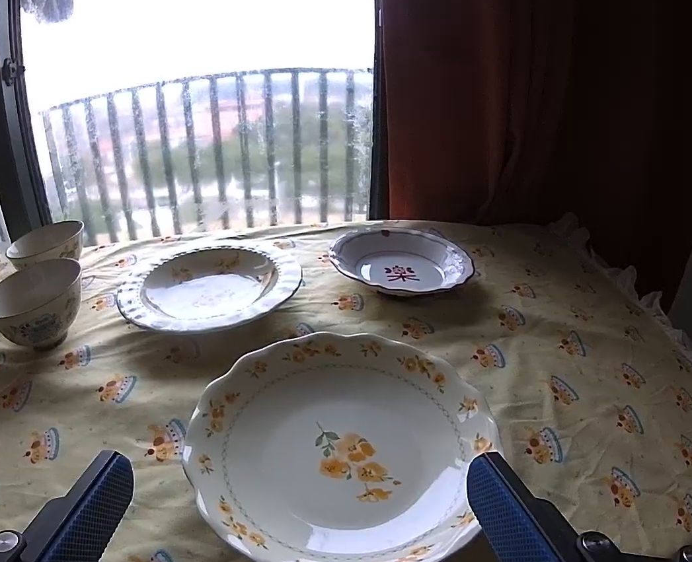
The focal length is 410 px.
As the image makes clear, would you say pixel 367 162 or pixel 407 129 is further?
pixel 367 162

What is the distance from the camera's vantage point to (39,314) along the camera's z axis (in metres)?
0.307

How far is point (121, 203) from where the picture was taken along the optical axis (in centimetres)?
76.0

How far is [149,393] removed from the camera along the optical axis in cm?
30.7

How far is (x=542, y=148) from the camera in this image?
1.872ft

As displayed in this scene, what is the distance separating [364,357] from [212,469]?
0.156m

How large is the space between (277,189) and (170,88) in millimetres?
303

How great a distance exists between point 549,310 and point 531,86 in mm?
326

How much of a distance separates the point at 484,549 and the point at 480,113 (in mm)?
573

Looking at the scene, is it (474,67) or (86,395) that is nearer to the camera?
(86,395)

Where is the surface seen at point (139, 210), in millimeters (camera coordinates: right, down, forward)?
(-429, -162, 775)

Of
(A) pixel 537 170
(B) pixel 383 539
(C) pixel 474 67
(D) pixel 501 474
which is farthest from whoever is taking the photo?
(A) pixel 537 170

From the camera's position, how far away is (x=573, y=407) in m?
0.321

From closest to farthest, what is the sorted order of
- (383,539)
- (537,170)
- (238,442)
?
(383,539)
(238,442)
(537,170)

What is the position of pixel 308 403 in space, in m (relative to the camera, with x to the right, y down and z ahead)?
(-0.029, 0.096, 0.310)

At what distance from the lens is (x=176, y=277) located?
46.7cm

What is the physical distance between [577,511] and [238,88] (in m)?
0.803

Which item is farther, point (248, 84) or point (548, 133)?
point (248, 84)

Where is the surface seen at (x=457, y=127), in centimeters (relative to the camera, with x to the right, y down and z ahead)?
(17.8, -24.5, 59.7)

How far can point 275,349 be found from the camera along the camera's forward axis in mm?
322

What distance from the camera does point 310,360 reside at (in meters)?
0.328

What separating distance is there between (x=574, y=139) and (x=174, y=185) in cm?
76.3

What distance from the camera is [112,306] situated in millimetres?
432
